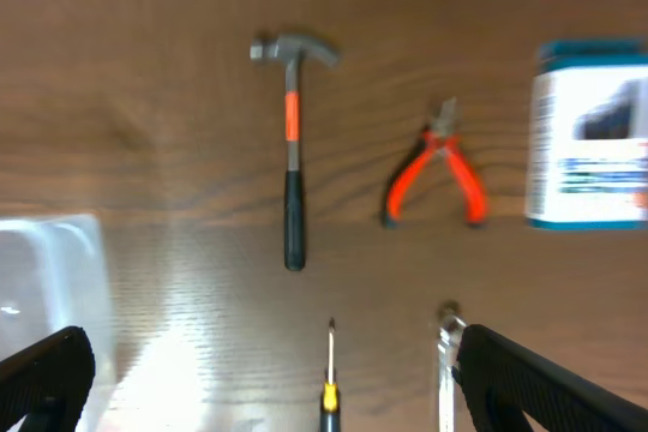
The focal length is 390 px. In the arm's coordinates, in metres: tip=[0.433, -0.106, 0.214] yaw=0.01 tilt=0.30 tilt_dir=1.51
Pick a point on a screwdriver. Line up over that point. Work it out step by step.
Screwdriver: pixel (331, 395)
Where the gripper would land: (262, 221)
Gap right in the image ≈ 0.061 m
Gap up in the image ≈ -0.150 m
Image right, in the arm's axes = (cos(yaw), sin(yaw)) = (cos(0.01), sin(0.01)) = (1.000, 0.010)
Image up, in the arm's axes = (-sin(yaw), cos(yaw)) = (-0.010, 1.000)
Move = gap right * image right + gap up * image up = 0.061 * (1.000, 0.010) + (-0.150) * (-0.010, 1.000) = (0.062, -0.149) m
Goal = tip + move = (0.433, -0.106) + (0.062, -0.149) = (0.495, -0.255) m
Length of the move = sqrt(0.062^2 + (-0.149)^2) = 0.161 m
Lined up before moving (within 0.02 m)? 0.161 >= 0.02, so no
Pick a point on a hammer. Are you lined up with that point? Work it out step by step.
Hammer: pixel (286, 49)
Where the gripper would land: (262, 221)
Gap right in the image ≈ 0.016 m
Gap up in the image ≈ 0.133 m
Image right, in the arm's axes = (cos(yaw), sin(yaw)) = (cos(0.01), sin(0.01)) = (1.000, 0.010)
Image up, in the arm's axes = (-sin(yaw), cos(yaw)) = (-0.010, 1.000)
Move = gap right * image right + gap up * image up = 0.016 * (1.000, 0.010) + 0.133 * (-0.010, 1.000) = (0.015, 0.133) m
Goal = tip + move = (0.433, -0.106) + (0.015, 0.133) = (0.448, 0.027) m
Length of the move = sqrt(0.015^2 + 0.133^2) = 0.134 m
Lined up (within 0.02 m)? 0.134 >= 0.02, so no
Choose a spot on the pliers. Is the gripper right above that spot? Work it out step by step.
Pliers: pixel (437, 142)
Where the gripper would land: (262, 221)
Gap right in the image ≈ 0.136 m
Gap up in the image ≈ 0.066 m
Image right, in the arm's axes = (cos(yaw), sin(yaw)) = (cos(0.01), sin(0.01)) = (1.000, 0.010)
Image up, in the arm's axes = (-sin(yaw), cos(yaw)) = (-0.010, 1.000)
Move = gap right * image right + gap up * image up = 0.136 * (1.000, 0.010) + 0.066 * (-0.010, 1.000) = (0.135, 0.067) m
Goal = tip + move = (0.433, -0.106) + (0.135, 0.067) = (0.568, -0.039) m
Length of the move = sqrt(0.135^2 + 0.067^2) = 0.151 m
Lined up (within 0.02 m)? 0.151 >= 0.02, so no
